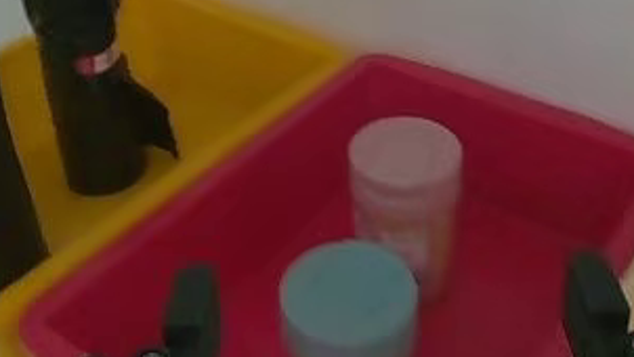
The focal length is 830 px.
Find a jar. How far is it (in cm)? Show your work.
Location: (347, 295)
Endpoints: (290, 348), (412, 348)
Size in the image = 412 − 290 = 122 px
Physical size ≈ 4.3 cm
Distance from the camera = focal length × physical size / size in the image = 830 × 4.3 / 122 = 29.3 cm
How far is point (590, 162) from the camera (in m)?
0.400
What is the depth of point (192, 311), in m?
0.157
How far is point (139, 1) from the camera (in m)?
0.538
